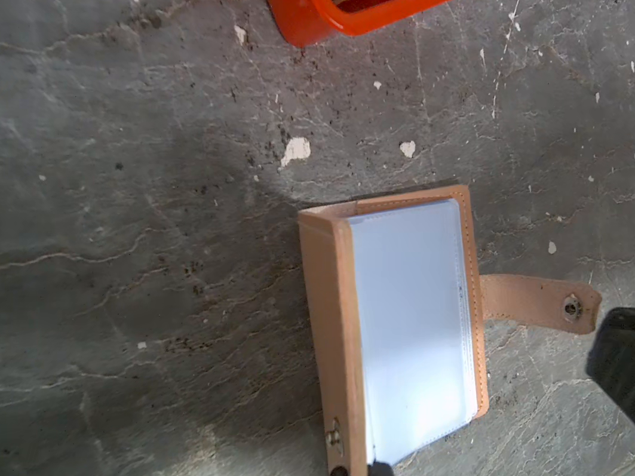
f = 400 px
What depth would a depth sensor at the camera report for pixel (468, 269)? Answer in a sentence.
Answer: That's 17.6 cm.
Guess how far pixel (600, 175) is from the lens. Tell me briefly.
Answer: Somewhere near 23.8 cm.
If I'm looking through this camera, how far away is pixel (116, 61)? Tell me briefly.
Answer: Approximately 12.6 cm.
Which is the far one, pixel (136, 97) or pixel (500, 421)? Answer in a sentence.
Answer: Pixel (500, 421) is more distant.
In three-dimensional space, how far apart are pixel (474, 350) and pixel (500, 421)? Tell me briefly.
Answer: Best guess: 5.1 cm.
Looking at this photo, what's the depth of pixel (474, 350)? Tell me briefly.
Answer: 17.7 cm, roughly.
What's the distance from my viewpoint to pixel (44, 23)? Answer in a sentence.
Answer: It's 11.9 cm away.
